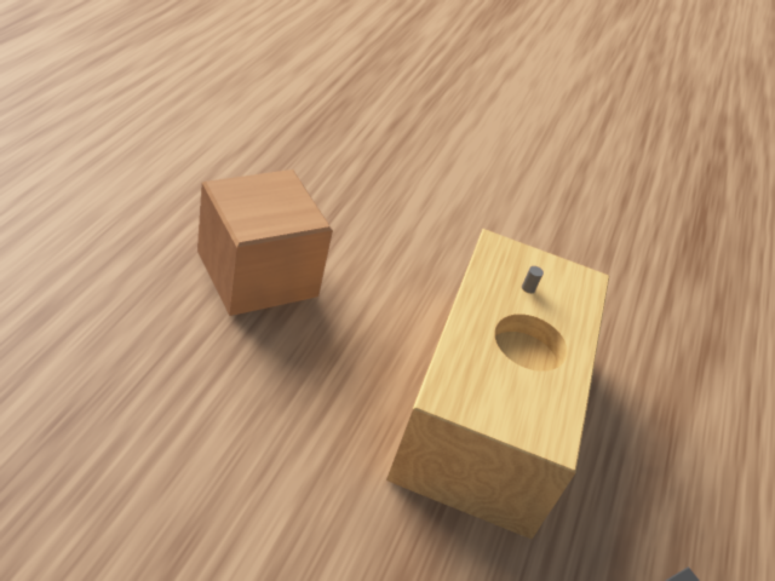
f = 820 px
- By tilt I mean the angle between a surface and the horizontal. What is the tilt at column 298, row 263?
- 90 degrees
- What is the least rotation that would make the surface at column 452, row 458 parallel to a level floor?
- 90 degrees
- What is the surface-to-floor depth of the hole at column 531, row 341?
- 0.008 m
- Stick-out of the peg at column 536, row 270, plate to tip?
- 0.008 m
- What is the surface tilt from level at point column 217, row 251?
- 90 degrees
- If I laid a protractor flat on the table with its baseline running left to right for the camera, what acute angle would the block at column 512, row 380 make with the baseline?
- 72 degrees
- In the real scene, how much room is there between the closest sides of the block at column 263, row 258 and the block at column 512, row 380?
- 0.045 m
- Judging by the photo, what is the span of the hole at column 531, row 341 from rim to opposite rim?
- 0.023 m
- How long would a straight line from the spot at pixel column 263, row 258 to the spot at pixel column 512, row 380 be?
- 0.088 m
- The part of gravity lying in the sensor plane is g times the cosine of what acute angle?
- 43 degrees
